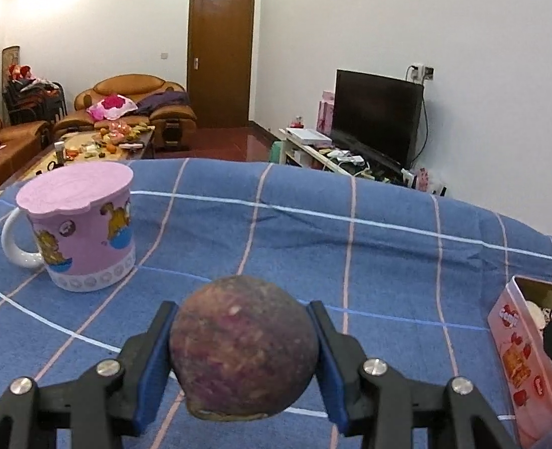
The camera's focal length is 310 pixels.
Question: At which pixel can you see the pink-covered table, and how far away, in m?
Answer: The camera can't see the pink-covered table from here.

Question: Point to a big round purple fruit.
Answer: 243,365

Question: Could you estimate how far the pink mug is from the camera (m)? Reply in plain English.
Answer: 0.19 metres, roughly.

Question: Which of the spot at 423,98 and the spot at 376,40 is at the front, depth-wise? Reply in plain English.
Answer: The spot at 423,98.

